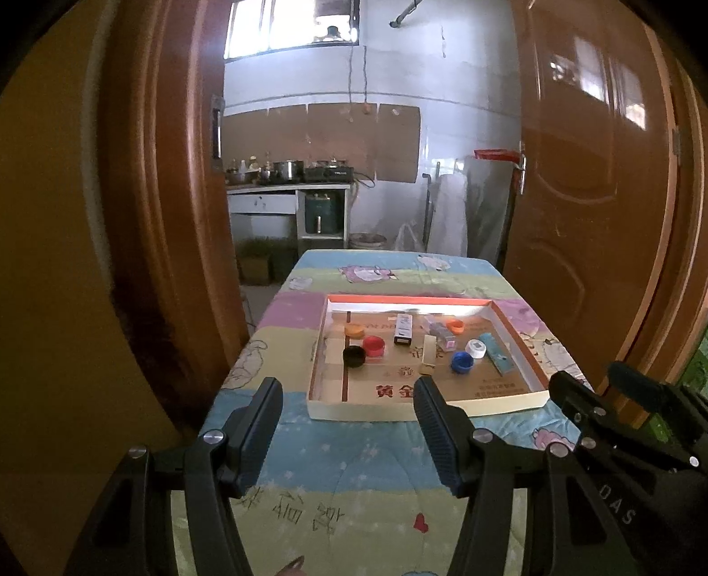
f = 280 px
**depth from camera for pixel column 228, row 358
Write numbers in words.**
thirty-four centimetres

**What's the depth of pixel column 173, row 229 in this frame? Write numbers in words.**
twenty-three centimetres

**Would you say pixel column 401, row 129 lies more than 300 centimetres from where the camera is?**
no

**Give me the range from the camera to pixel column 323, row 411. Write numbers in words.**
twenty-six centimetres

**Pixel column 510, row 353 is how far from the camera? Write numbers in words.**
thirty-seven centimetres

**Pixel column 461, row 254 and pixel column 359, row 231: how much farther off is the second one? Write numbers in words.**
seventy centimetres

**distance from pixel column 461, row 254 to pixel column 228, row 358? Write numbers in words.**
one hundred forty-nine centimetres

